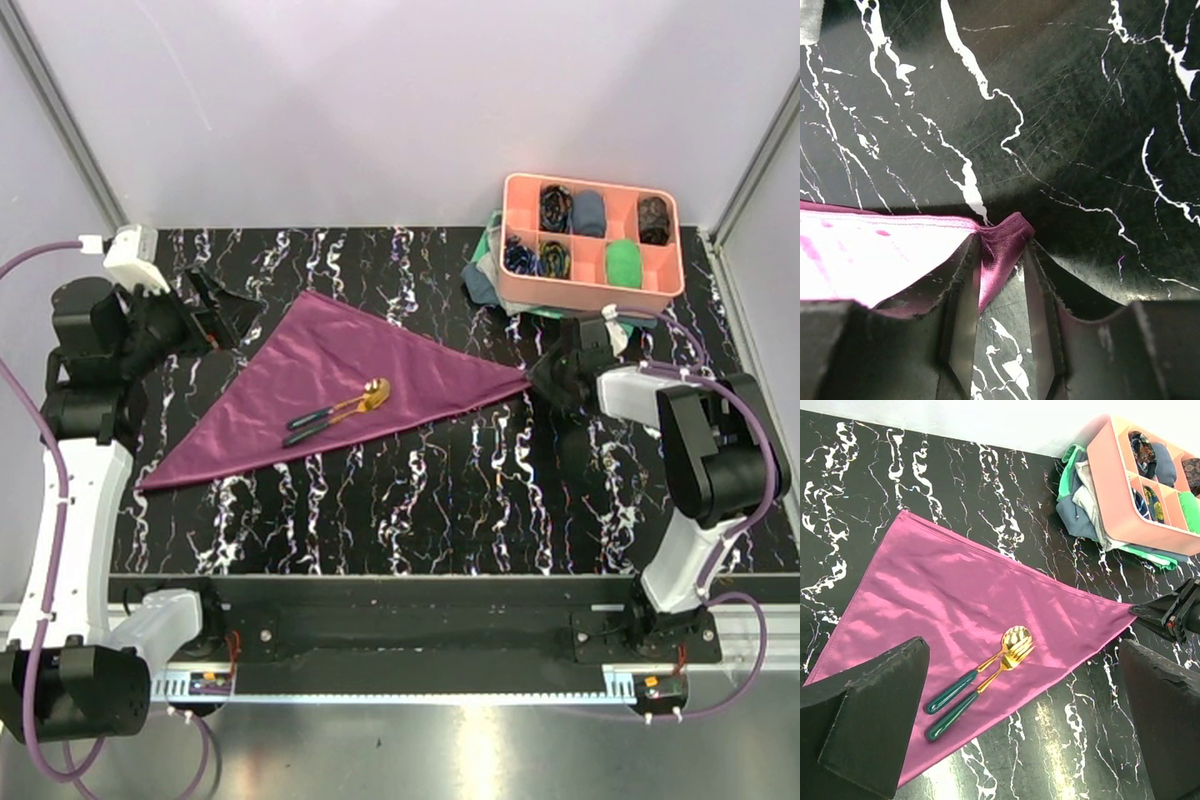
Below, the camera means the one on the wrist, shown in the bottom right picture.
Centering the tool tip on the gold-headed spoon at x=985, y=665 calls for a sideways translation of 0.061 m to the left.
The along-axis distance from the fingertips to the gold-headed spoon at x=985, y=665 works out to 0.146 m.
